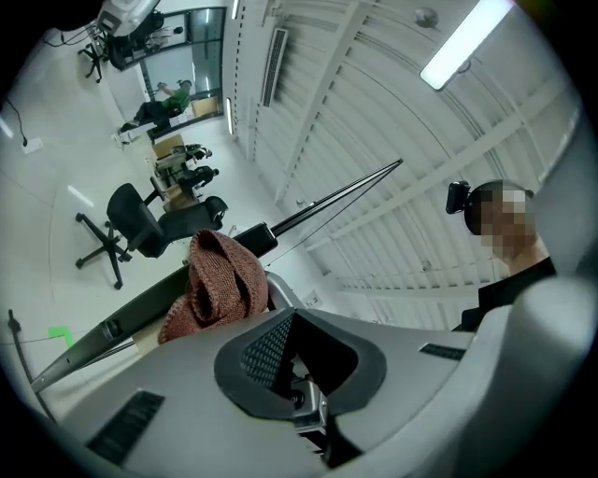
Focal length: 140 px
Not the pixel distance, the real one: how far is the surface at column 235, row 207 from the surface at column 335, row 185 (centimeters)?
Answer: 276.3
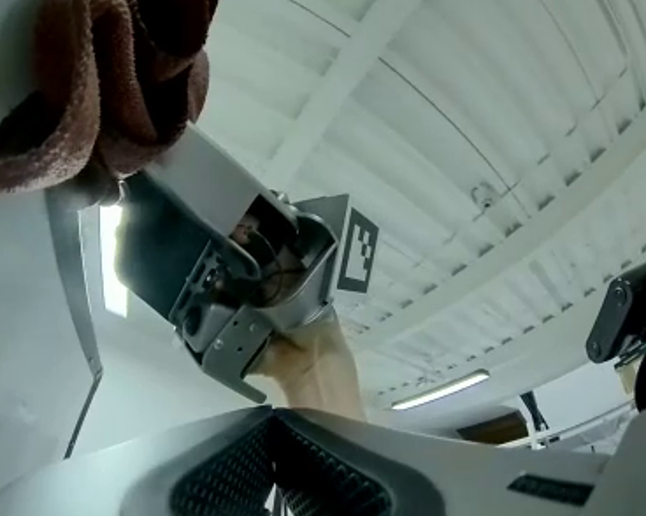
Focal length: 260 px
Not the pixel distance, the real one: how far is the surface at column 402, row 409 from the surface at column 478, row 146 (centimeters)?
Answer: 361.3
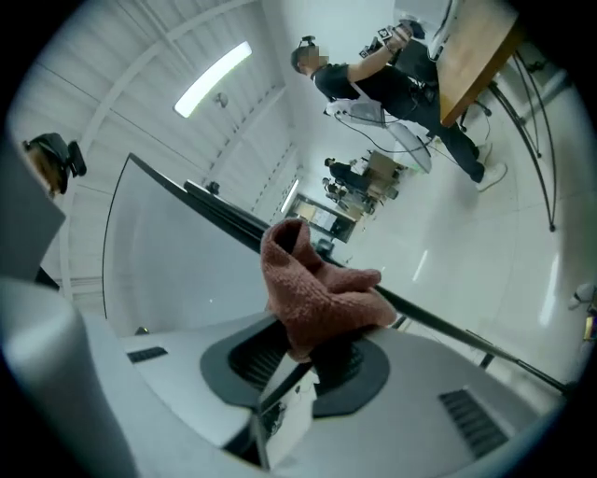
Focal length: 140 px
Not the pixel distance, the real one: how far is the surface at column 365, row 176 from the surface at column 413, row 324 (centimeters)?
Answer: 269.4
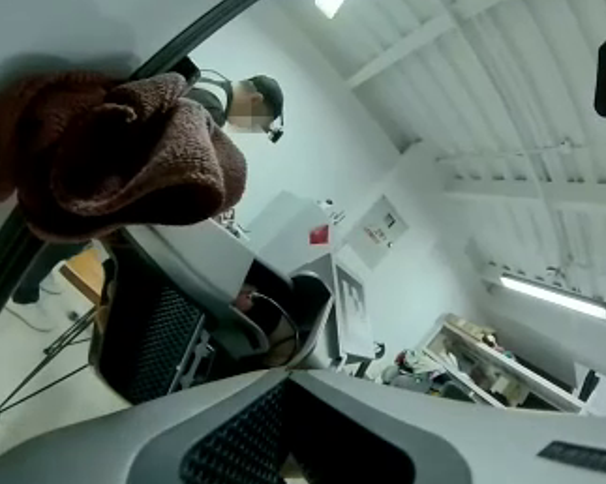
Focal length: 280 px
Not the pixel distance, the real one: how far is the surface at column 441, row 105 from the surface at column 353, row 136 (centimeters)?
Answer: 85.5
